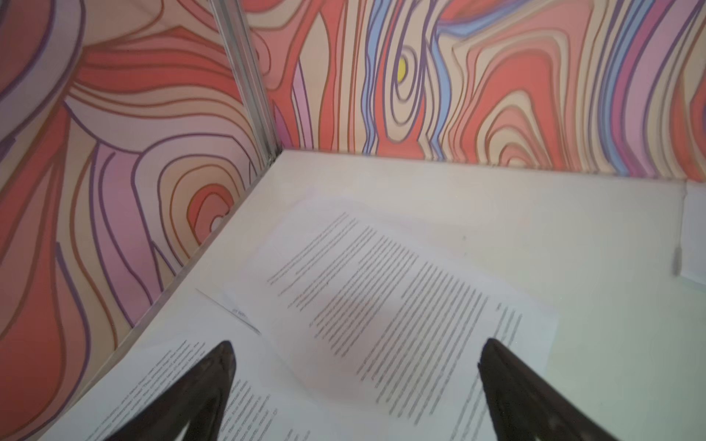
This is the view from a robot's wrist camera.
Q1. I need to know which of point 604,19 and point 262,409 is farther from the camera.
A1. point 604,19

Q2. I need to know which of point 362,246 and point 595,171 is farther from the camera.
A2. point 595,171

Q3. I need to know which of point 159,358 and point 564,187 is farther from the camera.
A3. point 564,187

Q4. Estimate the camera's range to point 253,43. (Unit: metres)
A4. 0.430 metres

